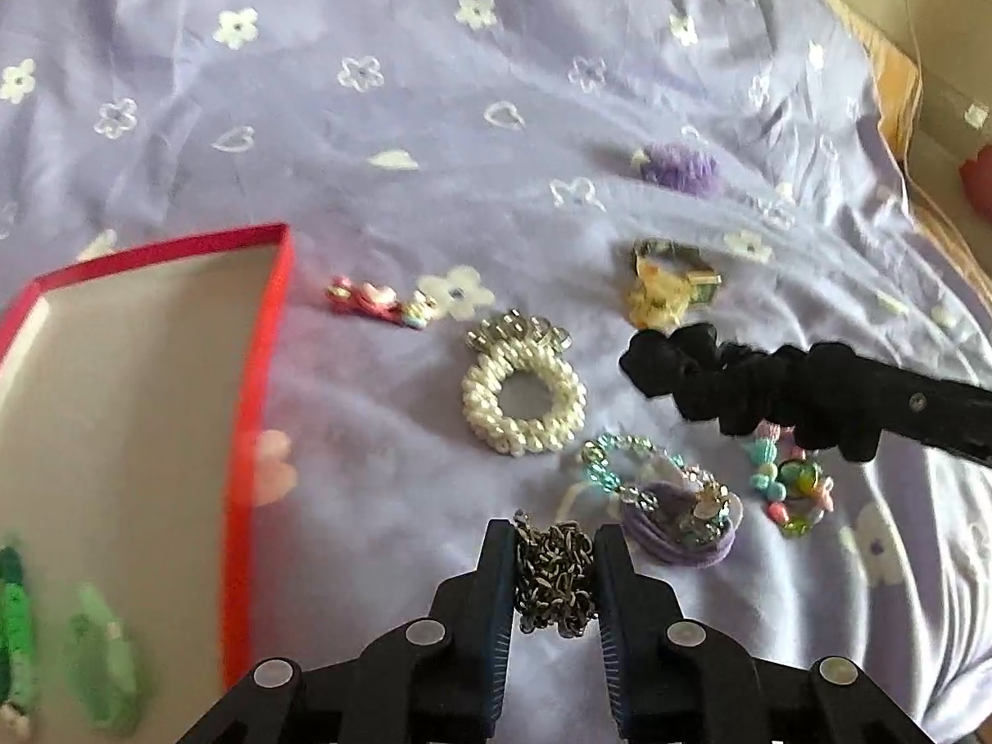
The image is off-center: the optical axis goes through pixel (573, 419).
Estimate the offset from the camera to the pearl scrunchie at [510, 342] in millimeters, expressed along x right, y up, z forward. (-21, 33, 246)
